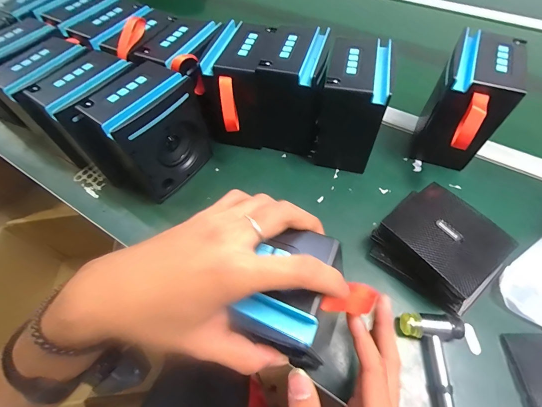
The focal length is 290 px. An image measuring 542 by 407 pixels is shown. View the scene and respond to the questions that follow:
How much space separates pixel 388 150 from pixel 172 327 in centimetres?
41.4

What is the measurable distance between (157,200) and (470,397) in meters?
0.442

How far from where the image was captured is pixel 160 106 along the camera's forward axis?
33.8cm

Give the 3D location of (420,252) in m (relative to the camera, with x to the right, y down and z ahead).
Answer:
(0.170, 0.056, 0.327)

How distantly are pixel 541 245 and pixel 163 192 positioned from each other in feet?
1.603

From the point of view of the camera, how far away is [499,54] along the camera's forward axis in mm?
351

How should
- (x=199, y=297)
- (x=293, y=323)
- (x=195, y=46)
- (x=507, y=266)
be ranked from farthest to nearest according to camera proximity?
(x=195, y=46)
(x=507, y=266)
(x=293, y=323)
(x=199, y=297)

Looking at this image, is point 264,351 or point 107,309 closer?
point 107,309

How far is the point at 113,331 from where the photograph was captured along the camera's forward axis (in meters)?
0.172

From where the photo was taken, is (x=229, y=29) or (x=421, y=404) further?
(x=229, y=29)

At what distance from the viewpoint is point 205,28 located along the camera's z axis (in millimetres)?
410

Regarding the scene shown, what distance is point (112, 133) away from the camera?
0.311 metres

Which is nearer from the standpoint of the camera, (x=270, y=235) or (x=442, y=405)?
(x=270, y=235)

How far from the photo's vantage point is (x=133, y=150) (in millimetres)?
346

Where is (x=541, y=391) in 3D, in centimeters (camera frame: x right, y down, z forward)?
(26.1, 18.1, 27.8)

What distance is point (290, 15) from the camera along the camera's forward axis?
5.601 ft

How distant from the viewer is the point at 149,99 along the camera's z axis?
330 millimetres

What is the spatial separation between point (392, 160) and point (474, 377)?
0.290 metres

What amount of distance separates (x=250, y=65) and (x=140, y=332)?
324 millimetres

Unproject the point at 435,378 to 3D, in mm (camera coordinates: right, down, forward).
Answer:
(160, 169, 279)

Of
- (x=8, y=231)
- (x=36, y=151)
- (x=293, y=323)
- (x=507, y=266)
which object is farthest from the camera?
(x=8, y=231)

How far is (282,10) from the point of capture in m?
1.686
